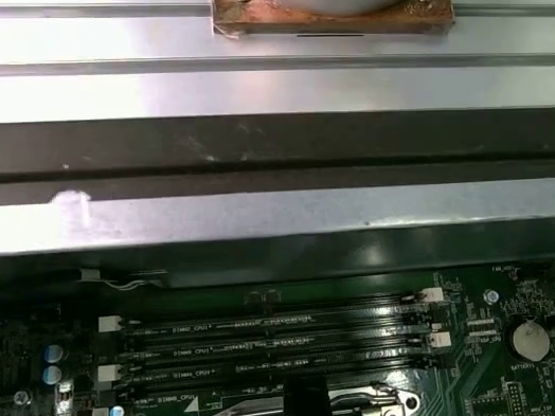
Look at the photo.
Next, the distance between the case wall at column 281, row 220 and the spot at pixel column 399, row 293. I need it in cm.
About 16.8 centimetres.

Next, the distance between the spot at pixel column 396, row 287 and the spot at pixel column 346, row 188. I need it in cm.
About 16.3 centimetres.

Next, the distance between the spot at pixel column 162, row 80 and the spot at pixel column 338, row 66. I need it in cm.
About 11.1 centimetres.

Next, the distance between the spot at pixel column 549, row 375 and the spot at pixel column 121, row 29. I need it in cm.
About 31.4 centimetres.

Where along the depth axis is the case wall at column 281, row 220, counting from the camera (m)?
The depth is 0.061 metres.

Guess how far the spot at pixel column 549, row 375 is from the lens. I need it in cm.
Its depth is about 21.0 centimetres.

